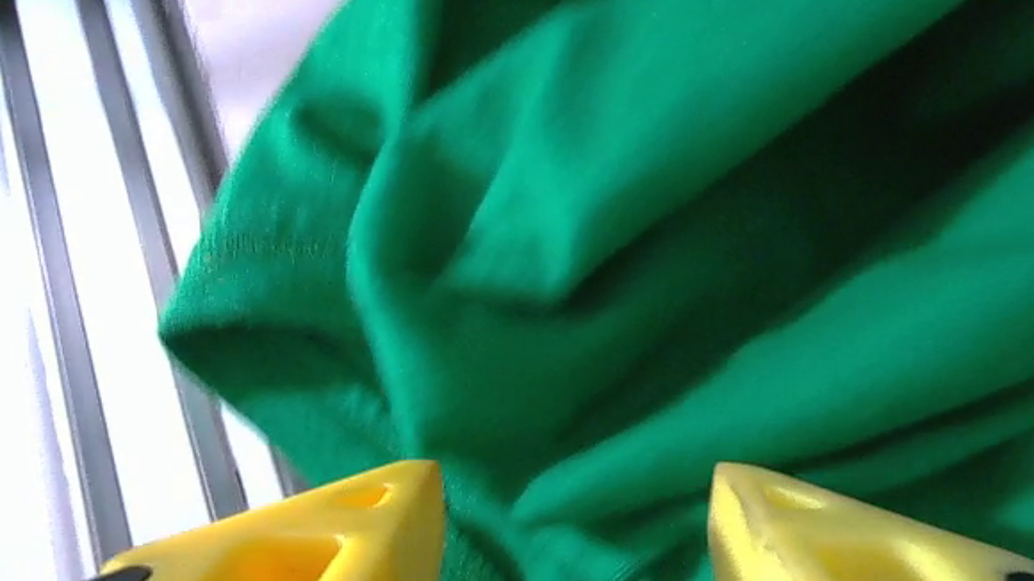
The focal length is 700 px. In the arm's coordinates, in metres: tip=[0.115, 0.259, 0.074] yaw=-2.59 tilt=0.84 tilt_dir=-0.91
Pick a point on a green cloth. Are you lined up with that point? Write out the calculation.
Green cloth: pixel (719, 143)
Where the gripper would land, going straight down: (611, 504)
Error right in the picture ≈ 0.022 m
Error up in the picture ≈ 0.049 m
Picture right, in the arm's axes = (cos(yaw), sin(yaw)) = (cos(-2.59), sin(-2.59)) = (-0.852, -0.524)
Picture up, in the arm's axes = (-sin(yaw), cos(yaw)) = (0.524, -0.852)
Move = error right × picture right + error up × picture up = 0.022 × (-0.852, -0.524) + 0.049 × (0.524, -0.852) = (0.007, -0.053) m
Target = tip + move = (0.115, 0.259) + (0.007, -0.053) = (0.122, 0.206) m
Length of the move = √(0.007² + (-0.053)²) = 0.053 m
Lined up (within 0.02 m)? 0.053 ≥ 0.02, so no
